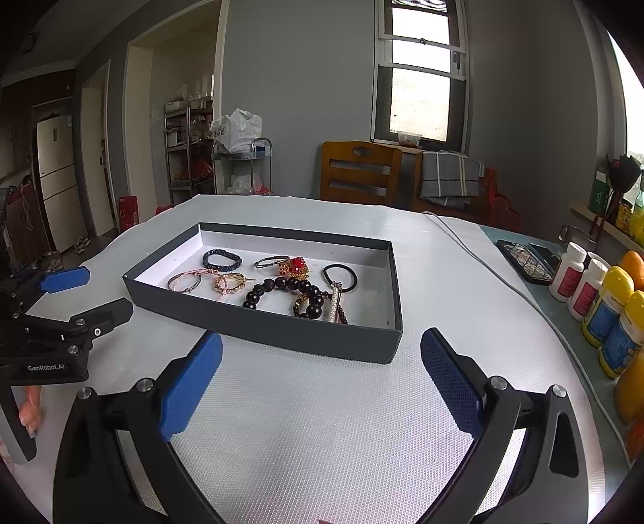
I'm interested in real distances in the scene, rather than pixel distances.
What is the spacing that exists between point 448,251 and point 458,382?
0.368m

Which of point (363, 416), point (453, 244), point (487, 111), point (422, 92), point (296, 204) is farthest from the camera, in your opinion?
point (422, 92)

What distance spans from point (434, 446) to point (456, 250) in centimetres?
35.5

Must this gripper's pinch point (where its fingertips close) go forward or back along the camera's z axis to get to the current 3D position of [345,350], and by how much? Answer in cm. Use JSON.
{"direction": "forward", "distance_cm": 6.2}

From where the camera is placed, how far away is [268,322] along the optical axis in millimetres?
191

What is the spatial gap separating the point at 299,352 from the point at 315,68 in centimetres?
137.3

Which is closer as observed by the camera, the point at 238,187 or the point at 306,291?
the point at 306,291

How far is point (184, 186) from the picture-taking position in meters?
2.184

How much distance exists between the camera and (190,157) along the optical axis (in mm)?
2032

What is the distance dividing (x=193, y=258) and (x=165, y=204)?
2.441 metres

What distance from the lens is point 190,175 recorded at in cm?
211.6

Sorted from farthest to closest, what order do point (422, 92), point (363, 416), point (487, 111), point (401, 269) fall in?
point (422, 92)
point (487, 111)
point (401, 269)
point (363, 416)

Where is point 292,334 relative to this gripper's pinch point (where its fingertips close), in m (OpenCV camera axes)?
(-0.023, 0.020, 0.064)

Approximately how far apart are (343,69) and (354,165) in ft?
1.786

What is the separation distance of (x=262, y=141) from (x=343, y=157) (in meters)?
0.428

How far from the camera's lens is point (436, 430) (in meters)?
0.134

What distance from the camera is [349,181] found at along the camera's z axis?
120.7 cm

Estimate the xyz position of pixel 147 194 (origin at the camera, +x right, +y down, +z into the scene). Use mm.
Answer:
(-1680, -679, 1928)

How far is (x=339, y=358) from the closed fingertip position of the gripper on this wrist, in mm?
84

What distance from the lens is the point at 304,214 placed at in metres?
0.520

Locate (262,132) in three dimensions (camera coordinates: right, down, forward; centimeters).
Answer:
(-31.7, -74.4, 122.8)

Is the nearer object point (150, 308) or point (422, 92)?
point (150, 308)

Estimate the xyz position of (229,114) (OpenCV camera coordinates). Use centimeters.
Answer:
(-54.1, -90.4, 122.5)

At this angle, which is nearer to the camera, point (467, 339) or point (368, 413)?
point (368, 413)

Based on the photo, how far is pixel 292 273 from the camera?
29.3cm

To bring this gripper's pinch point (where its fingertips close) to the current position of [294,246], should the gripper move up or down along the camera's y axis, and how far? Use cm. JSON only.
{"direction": "up", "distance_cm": 6.1}

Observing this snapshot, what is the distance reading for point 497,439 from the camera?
0.040 metres
